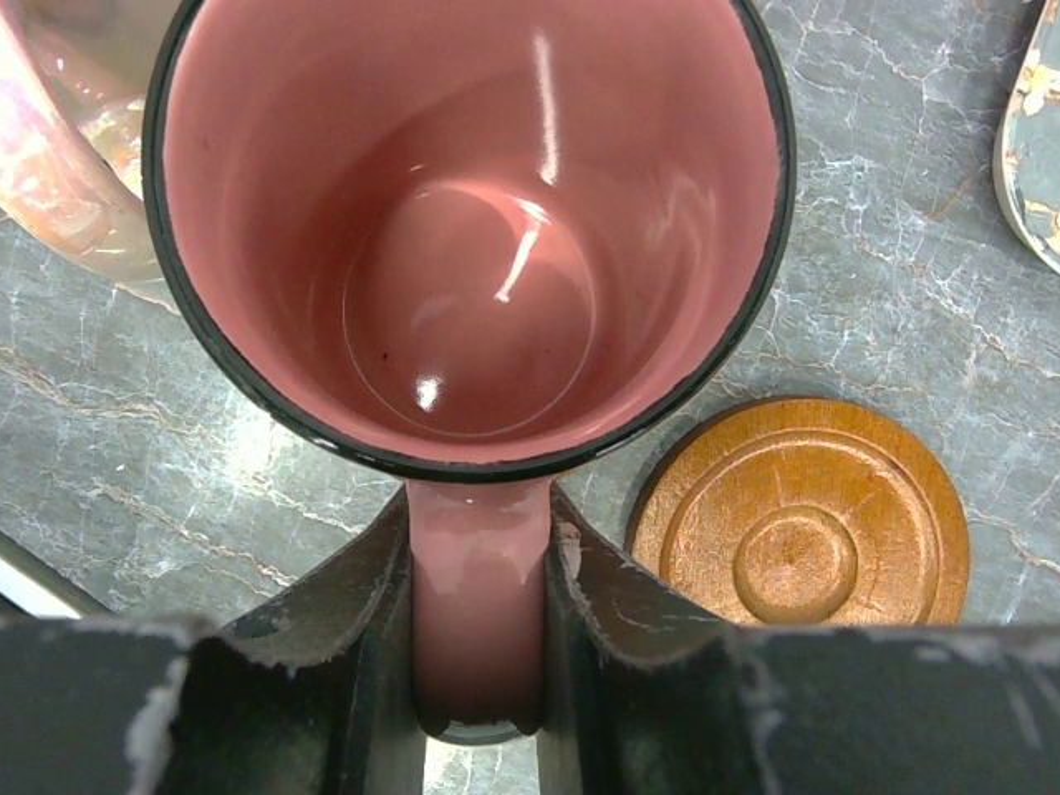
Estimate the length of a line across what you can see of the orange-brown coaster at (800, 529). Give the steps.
Physical span ≈ 10.4 cm
Edge pixels: (635, 511), (961, 511)
Span in pixels = 961 − 635 = 326 px
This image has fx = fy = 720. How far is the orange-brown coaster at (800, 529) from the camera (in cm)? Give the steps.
Distance from the camera = focal length × physical span ÷ span in pixels = 720 × 10.4 ÷ 326 = 23.0 cm
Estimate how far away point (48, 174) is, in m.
0.12
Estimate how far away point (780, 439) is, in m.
0.22
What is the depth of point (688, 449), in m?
0.22
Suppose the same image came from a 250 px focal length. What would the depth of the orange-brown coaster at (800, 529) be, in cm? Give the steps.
Distance from the camera = focal length × physical span ÷ span in pixels = 250 × 10.4 ÷ 326 = 8.0 cm
